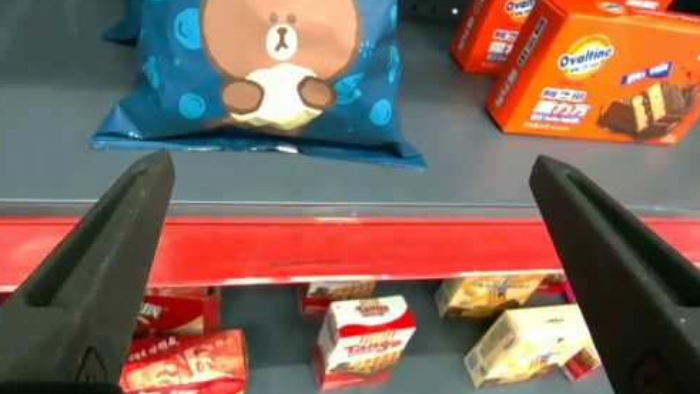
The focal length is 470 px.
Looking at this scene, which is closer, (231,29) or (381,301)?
(231,29)

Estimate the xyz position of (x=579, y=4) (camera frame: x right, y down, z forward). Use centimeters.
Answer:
(16.3, -13.7, 33.6)

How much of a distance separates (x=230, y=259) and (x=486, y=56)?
318 millimetres

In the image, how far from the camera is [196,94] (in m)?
0.26

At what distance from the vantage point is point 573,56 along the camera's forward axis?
34.5 cm

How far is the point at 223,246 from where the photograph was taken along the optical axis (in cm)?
26.7

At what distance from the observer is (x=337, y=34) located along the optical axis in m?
0.26

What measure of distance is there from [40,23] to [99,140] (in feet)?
0.55

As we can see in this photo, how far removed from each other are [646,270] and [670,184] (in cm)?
35.9

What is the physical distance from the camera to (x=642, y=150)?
41.8 centimetres

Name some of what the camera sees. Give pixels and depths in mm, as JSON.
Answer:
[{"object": "orange boxes", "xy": [623, 60], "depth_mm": 356}]

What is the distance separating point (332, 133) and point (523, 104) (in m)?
0.17

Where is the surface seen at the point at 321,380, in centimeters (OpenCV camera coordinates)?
(-3.8, 23.8, 61.2)

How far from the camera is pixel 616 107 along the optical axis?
1.274 ft

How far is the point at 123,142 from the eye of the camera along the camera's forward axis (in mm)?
276

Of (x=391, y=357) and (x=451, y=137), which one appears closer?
(x=451, y=137)

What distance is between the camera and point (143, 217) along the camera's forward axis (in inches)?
3.83

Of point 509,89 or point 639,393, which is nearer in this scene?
point 639,393
